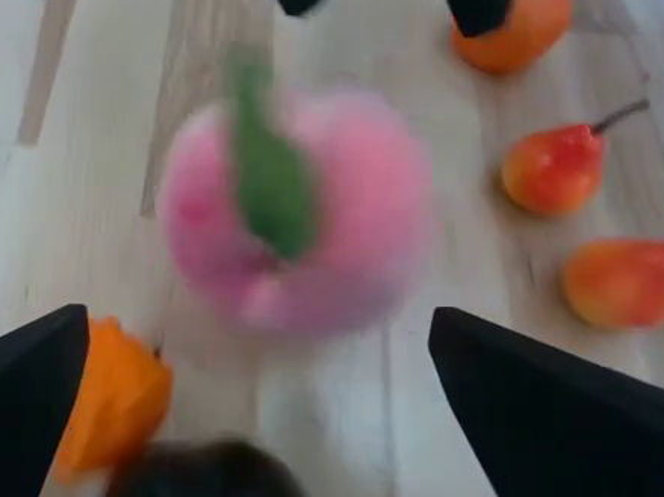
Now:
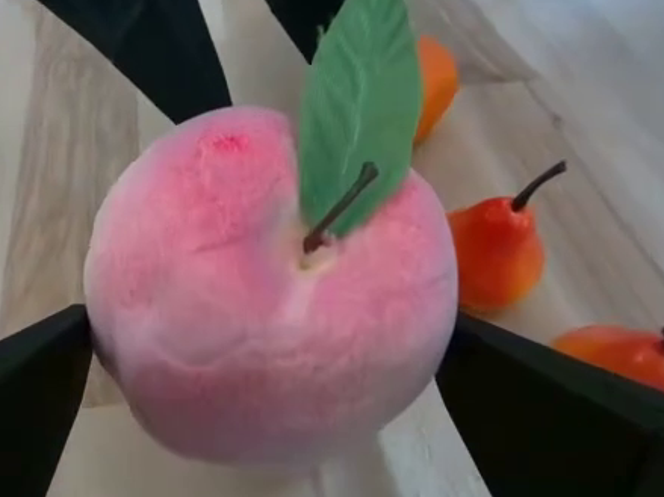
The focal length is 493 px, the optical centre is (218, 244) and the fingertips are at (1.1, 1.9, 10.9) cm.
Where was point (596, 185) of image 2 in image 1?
[660, 138]
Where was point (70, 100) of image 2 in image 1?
out of view
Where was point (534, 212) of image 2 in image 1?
[605, 142]
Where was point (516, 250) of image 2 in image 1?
[582, 167]
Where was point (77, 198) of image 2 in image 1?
[218, 59]
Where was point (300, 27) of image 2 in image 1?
out of view
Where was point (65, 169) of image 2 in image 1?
[210, 31]
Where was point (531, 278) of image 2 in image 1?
[586, 193]
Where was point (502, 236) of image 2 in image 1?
[574, 155]
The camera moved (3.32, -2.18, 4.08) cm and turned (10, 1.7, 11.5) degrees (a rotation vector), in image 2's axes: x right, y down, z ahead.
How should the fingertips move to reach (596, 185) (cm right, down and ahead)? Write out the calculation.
Match in image 1: (660, 138)
Lens distortion: small
With the camera's turn undone = (660, 138) rotated by (-10, -1.7, -11.5) degrees = (600, 148)
Disparity in y = 148 − 185 = -37 px
Pixels from centre = 148 − 244 = -96 px
Depth = (focal length × move down − pixels from centre × move ahead) / disparity = (493 × (-2.18) − (-96) × 4.08) / (-37) = (-1074.74 − (-391.68)) / (-37) = -683.06 / (-37) = 18.5 cm
Right of the camera ≈ 14.4 cm
Down from the camera ≈ -2.2 cm
Offset = (right, down, depth) − fingertips = (14.4, -2.2, 18.5) − (1.1, 1.9, 10.9) = (13.3, -4.1, 7.6) cm
Between the fingers? no
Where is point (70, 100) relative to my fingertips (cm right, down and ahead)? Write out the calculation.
Match in image 1: out of view, so can't triangulate
Depth ≈ 20.8 cm
Right of the camera = (x − centre x) × depth / focal length = (70 − 218) × 20.8 / 493 = -6.2 cm
Down from the camera = (y − centre y) × depth / focal length = (100 − 244) × 20.8 / 493 = -6.1 cm
Offset = (right, down, depth) − fingertips = (-6.2, -6.1, 20.8) − (1.1, 1.9, 10.9) = (-7.3, -8.0, 9.9) cm
Between the fingers? no
